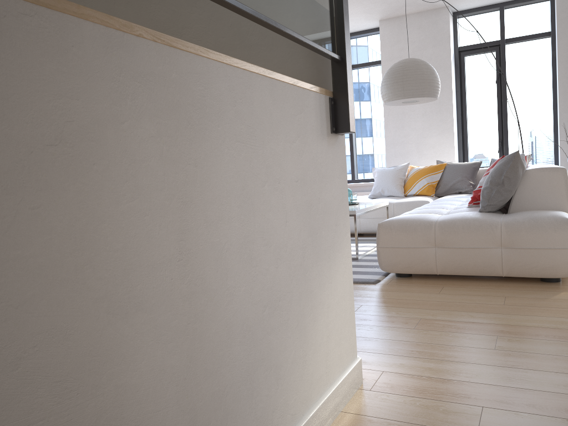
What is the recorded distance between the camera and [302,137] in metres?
1.43

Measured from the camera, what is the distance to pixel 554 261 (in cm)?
302

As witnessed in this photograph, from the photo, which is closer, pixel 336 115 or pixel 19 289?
pixel 19 289

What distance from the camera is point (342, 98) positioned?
164 centimetres

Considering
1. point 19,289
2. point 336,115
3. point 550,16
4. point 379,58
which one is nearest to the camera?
point 19,289

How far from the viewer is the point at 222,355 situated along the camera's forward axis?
1043mm

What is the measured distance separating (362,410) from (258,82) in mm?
1096

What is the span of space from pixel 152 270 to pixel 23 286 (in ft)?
0.80

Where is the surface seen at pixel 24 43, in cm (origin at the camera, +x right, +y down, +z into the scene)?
(-34, -22, 65)

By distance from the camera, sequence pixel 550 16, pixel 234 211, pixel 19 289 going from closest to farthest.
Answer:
pixel 19 289, pixel 234 211, pixel 550 16

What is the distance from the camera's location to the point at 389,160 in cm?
744

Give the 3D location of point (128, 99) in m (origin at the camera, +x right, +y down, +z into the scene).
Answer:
(-0.26, -0.19, 0.82)

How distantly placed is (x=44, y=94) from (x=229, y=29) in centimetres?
104

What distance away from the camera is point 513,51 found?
22.8 ft

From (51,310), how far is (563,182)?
11.7ft

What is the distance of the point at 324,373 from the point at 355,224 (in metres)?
2.84

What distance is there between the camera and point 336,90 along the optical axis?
1645 millimetres

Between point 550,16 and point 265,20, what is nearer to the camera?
point 265,20

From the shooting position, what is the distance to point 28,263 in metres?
0.65

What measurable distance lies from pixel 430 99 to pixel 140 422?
4.71m

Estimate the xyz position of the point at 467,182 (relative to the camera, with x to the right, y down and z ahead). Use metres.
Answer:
(2.18, -0.36, 5.85)

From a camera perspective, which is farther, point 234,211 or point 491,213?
point 491,213

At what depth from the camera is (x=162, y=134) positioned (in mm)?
891
